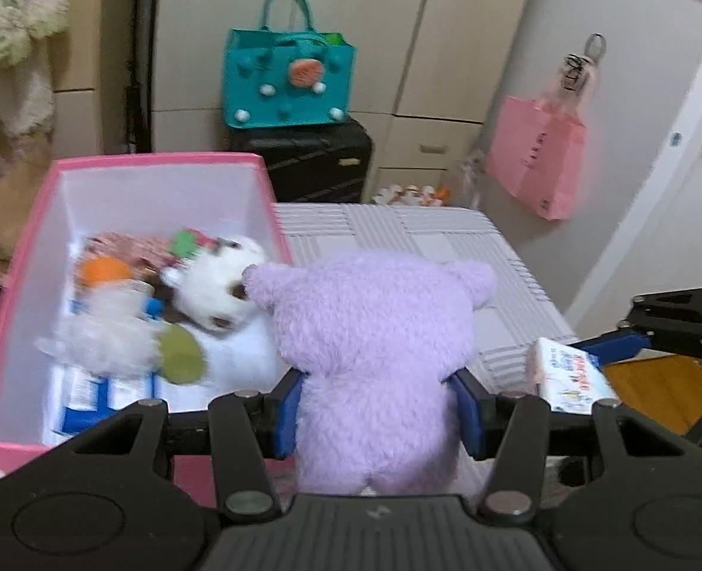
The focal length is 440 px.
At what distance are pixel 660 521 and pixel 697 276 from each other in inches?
59.05

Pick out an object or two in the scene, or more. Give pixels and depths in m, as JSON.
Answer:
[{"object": "pink box", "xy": [25, 261], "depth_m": 0.258}, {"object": "teal handbag", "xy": [288, 77], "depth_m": 0.879}, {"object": "black suitcase", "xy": [312, 160], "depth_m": 1.020}, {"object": "pink bag", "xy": [540, 160], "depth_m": 1.056}]

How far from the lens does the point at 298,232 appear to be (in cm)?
51.1

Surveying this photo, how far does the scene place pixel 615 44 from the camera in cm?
83.1

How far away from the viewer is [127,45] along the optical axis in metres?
1.07

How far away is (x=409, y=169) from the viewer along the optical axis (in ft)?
4.69

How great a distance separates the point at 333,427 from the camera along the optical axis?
0.399ft

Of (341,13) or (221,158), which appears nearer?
(221,158)

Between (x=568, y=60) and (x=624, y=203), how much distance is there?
0.41 metres

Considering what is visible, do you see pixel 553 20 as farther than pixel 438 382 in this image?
Yes

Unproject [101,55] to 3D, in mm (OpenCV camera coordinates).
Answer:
(-690, -613, 941)

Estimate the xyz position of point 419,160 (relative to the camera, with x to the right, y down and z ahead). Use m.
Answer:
(0.225, -0.414, 1.412)

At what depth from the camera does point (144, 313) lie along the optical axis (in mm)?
310

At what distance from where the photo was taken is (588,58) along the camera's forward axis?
907 mm

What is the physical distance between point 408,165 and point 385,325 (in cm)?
135.1

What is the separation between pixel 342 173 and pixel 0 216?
862mm

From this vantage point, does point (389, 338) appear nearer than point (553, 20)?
Yes

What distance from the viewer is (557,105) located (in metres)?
1.02
